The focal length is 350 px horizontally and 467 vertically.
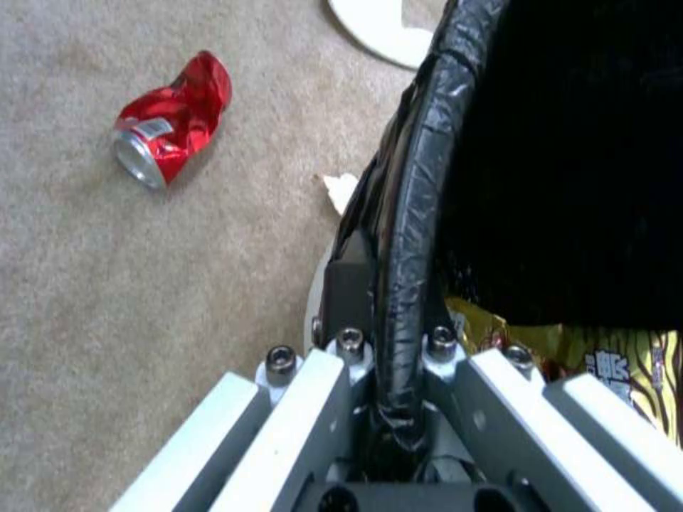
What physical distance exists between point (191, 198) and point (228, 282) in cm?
7.8

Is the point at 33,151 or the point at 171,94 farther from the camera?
the point at 171,94

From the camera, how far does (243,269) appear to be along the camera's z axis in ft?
1.16

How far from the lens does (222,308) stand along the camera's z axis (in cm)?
32.9

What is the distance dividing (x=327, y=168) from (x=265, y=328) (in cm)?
19.2

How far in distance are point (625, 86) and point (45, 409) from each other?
14.95 inches

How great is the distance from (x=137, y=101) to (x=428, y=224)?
0.34 metres

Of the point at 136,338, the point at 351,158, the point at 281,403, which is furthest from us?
the point at 351,158

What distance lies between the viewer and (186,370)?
0.30 metres

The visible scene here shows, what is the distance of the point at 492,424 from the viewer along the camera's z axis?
74mm

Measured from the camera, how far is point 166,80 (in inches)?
15.53

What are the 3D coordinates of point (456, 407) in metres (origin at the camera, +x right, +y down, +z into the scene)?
(0.030, 0.029, 0.086)

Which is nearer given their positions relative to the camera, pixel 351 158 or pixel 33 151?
pixel 33 151

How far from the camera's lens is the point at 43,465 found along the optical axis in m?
0.23

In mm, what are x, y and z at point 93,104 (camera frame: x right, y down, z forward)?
(-245, -111, 342)

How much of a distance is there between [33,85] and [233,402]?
0.39m

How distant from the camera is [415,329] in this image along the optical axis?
0.295ft

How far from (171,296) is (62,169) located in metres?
0.13

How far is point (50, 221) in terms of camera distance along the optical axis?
287 millimetres

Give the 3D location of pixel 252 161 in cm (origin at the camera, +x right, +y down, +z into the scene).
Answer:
(-10.3, -8.1, 40.8)

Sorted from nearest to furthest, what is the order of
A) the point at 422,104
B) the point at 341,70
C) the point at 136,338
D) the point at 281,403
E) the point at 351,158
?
the point at 281,403, the point at 422,104, the point at 136,338, the point at 351,158, the point at 341,70

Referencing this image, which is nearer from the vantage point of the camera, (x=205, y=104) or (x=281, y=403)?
(x=281, y=403)

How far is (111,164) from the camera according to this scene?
32.8cm
